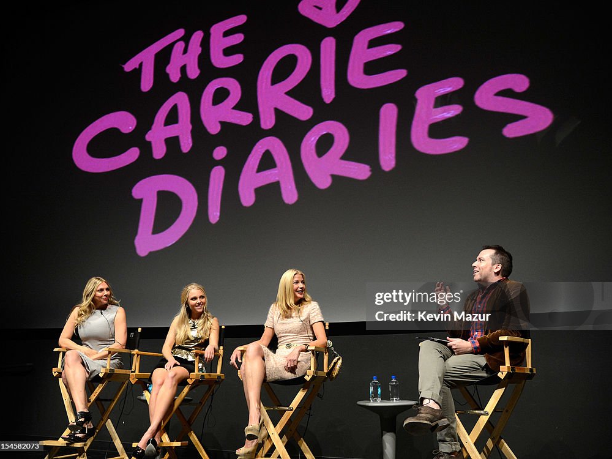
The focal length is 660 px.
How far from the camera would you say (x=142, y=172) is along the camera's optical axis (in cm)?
542

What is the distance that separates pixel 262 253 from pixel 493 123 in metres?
1.85

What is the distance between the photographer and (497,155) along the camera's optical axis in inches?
165

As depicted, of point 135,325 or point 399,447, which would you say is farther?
point 135,325

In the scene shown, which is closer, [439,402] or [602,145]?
[439,402]

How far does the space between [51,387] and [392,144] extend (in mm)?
3416

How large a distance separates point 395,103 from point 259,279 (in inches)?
62.3

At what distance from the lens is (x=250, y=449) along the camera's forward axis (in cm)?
347

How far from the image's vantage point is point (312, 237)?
469 centimetres

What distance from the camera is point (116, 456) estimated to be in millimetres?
4595

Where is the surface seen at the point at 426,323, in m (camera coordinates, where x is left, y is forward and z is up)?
(-0.77, 4.18, -0.60)

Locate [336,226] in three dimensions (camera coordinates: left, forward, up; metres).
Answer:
(-0.22, 4.62, 0.02)

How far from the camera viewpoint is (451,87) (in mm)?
4416

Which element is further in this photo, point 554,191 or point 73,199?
point 73,199

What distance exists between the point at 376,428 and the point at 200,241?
6.29ft

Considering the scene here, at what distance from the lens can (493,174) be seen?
165 inches

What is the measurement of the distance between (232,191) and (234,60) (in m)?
1.10

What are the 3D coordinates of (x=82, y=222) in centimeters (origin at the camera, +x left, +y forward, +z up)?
(188, 554, 6)

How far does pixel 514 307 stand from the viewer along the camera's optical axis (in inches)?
133

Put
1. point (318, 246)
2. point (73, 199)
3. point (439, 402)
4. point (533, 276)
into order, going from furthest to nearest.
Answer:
point (73, 199), point (318, 246), point (533, 276), point (439, 402)

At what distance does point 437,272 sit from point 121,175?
2.81 metres

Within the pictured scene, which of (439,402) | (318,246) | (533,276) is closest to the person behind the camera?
(439,402)

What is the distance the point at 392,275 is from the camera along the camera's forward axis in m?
4.35
